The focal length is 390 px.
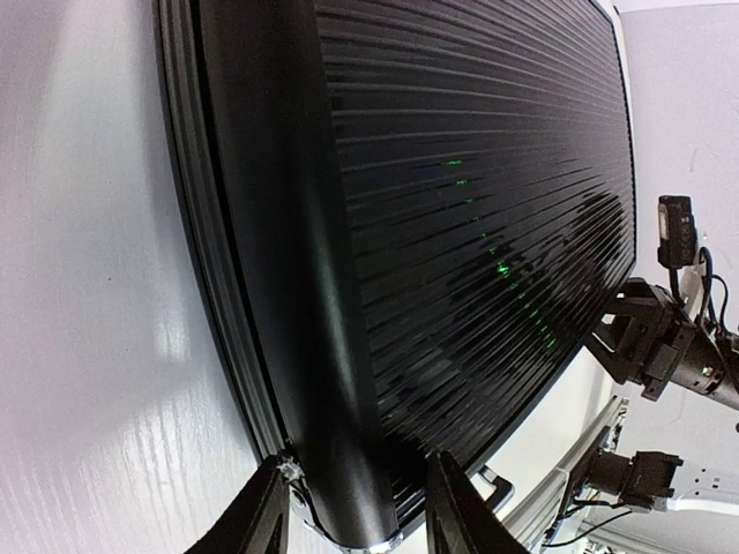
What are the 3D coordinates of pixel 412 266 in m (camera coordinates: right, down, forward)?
(0.012, -0.001, 0.090)

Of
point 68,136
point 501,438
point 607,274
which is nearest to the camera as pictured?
point 68,136

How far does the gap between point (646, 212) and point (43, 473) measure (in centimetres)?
78.2

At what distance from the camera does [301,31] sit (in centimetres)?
6.1

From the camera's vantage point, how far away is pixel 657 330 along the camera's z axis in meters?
0.221

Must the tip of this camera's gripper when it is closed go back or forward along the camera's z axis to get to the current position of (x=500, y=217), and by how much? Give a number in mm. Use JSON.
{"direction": "forward", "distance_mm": 22}

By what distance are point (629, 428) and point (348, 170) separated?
0.791 meters

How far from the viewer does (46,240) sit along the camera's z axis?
0.083 m

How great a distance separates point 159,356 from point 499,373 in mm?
106

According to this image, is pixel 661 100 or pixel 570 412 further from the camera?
pixel 661 100

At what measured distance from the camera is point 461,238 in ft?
0.333

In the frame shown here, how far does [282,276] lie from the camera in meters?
0.069

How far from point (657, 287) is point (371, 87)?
326 mm

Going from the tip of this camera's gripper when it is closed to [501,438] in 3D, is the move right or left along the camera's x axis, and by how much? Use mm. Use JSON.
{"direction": "right", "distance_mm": 51}

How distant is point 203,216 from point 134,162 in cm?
4.1

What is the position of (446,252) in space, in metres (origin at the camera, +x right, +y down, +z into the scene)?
(0.022, -0.005, 0.098)

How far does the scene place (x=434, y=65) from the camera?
93mm

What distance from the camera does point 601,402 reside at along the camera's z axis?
20.45 inches

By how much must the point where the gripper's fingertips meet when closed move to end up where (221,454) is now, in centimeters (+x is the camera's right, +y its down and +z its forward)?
(-4.8, 1.2, 3.0)

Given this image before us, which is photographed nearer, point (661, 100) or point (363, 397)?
point (363, 397)

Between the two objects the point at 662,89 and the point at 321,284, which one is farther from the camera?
the point at 662,89

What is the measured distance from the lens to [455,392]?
10.4 centimetres

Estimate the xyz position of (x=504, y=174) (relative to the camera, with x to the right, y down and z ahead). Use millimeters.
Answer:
(45, -30, 115)

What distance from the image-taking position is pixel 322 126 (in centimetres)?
6.7

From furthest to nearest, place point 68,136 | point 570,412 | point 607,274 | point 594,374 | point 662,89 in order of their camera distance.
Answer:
point 662,89, point 594,374, point 570,412, point 607,274, point 68,136

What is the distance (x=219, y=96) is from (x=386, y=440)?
0.082m

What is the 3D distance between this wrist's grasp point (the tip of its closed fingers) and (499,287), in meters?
0.068
